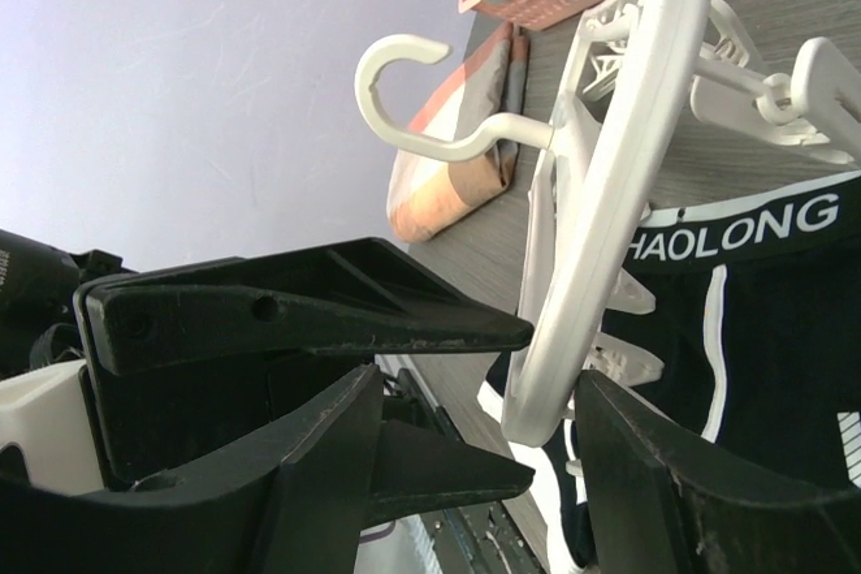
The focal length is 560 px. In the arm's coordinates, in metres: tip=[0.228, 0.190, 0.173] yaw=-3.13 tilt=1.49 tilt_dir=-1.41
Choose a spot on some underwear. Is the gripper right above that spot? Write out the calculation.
Underwear: at (843, 329)
Spot straight below the gripper: (836, 455)
Offset right in the image ≈ 0.019 m
Offset up in the image ≈ 0.046 m
Image right, in the arm's axes = (cos(yaw), sin(yaw)) = (cos(-3.13), sin(-3.13)) = (-1.000, -0.012)
Image up, in the arm's axes = (-sin(yaw), cos(yaw)) = (0.012, -1.000)
Move = offset right * image right + offset up * image up = 0.019 * (-1.000, -0.012) + 0.046 * (0.012, -1.000) = (-0.018, -0.046) m
Target = tip + move = (0.228, 0.190) + (-0.018, -0.046) = (0.210, 0.144) m
Length of the move = sqrt((-0.018)^2 + (-0.046)^2) = 0.049 m
Lined up (within 0.02 m)? 0.049 >= 0.02, so no
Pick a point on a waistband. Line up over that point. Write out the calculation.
Waistband: at (794, 219)
Spot straight below the gripper: (836, 455)
Offset right in the image ≈ 0.017 m (as if seen from straight overhead; perspective puts the point's pixel left of the landing spot)
Offset up in the image ≈ 0.101 m
Image right, in the arm's axes = (cos(yaw), sin(yaw)) = (cos(-3.13), sin(-3.13)) = (-1.000, -0.012)
Image up, in the arm's axes = (-sin(yaw), cos(yaw)) = (0.012, -1.000)
Move = offset right * image right + offset up * image up = 0.017 * (-1.000, -0.012) + 0.101 * (0.012, -1.000) = (-0.016, -0.101) m
Target = tip + move = (0.228, 0.190) + (-0.016, -0.101) = (0.212, 0.089) m
Length of the move = sqrt((-0.016)^2 + (-0.101)^2) = 0.102 m
Lined up to begin with (within 0.02 m)? 0.102 >= 0.02, so no
